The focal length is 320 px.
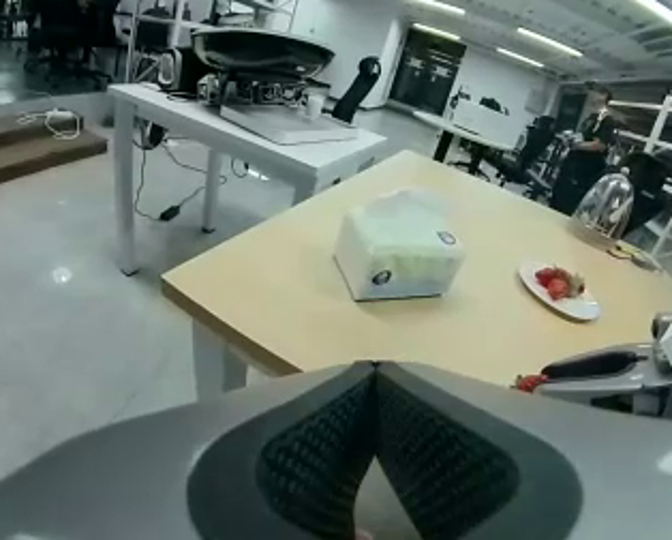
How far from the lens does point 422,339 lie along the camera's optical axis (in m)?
0.336

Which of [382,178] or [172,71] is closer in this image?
[382,178]

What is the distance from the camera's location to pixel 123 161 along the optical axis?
1.005 m

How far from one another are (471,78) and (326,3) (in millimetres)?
2854

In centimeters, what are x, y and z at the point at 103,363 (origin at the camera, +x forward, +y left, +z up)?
(95.8, 75.6, -32.7)

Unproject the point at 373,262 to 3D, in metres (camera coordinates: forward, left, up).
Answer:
(0.328, -0.038, 0.007)

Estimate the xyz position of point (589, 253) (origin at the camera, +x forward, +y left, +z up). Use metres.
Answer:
(0.695, -0.654, 0.018)

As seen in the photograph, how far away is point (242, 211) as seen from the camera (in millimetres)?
1924

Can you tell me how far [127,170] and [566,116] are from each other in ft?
18.160

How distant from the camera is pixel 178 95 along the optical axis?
872mm

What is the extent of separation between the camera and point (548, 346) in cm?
36.6

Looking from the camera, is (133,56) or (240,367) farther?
(133,56)

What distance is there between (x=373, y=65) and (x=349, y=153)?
1870 millimetres

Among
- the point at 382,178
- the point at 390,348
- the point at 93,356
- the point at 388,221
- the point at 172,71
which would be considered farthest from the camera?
the point at 93,356

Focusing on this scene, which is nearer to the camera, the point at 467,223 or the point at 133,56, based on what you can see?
the point at 467,223

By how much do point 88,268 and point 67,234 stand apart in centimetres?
30.1

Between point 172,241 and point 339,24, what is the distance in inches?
198.76

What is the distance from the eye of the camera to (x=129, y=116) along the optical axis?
0.909 m

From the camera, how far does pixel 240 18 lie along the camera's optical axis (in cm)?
288.1

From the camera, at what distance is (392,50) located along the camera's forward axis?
171.42 inches

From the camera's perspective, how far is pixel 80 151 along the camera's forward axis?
186.3cm

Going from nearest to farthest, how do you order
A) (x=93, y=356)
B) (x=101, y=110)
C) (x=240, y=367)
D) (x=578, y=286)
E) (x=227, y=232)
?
(x=240, y=367)
(x=578, y=286)
(x=93, y=356)
(x=227, y=232)
(x=101, y=110)

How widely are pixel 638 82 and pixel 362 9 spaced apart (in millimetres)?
4575
